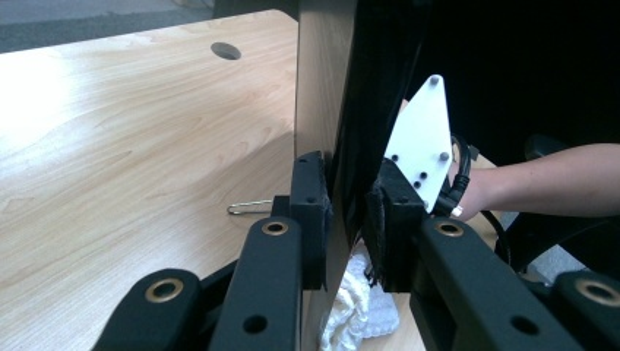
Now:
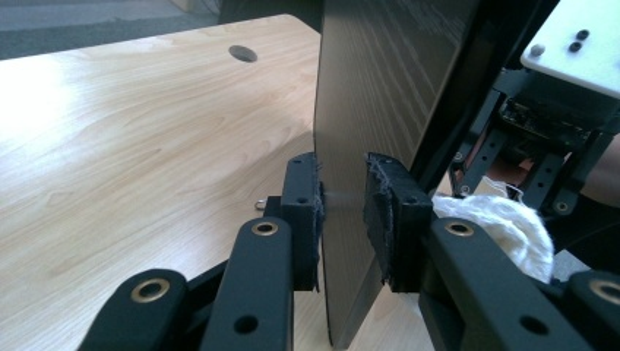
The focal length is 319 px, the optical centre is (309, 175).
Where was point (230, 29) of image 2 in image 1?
[214, 26]
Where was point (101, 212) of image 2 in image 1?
[63, 218]
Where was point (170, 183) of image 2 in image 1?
[139, 187]
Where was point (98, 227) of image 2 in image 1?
[59, 234]
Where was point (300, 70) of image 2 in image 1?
[285, 68]
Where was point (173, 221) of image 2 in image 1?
[139, 227]
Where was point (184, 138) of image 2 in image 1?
[158, 139]
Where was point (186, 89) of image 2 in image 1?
[163, 89]
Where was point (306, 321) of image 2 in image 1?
hidden
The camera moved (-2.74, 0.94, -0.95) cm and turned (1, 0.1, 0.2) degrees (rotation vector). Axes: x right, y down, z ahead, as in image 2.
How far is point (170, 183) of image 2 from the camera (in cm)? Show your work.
Same point in image 1: (139, 187)
Lens distortion: small
Without the rotation = (139, 187) rotated by (-1, -0.1, -0.2) degrees = (138, 193)
Shift in x = 138 - 170 = -32 px
Pixels from centre = 138 - 309 = -171 px
Depth = (focal length * move right - pixels from centre * move ahead) / shift = (319 * (-2.74) - (-171) * (-0.95)) / (-32) = (-874.06 - 162.45) / (-32) = -1036.51 / (-32) = 32.4 cm
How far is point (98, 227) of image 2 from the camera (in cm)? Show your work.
Same point in image 1: (59, 234)
Lens distortion: small
Without the rotation = (59, 234) rotated by (-1, -0.1, -0.2) degrees = (57, 241)
Shift in x = 57 - 98 = -41 px
Pixels from centre = 57 - 309 = -252 px
Depth = (focal length * move right - pixels from centre * move ahead) / shift = (319 * (-2.74) - (-252) * (-0.95)) / (-41) = (-874.06 - 239.4) / (-41) = -1113.46 / (-41) = 27.2 cm
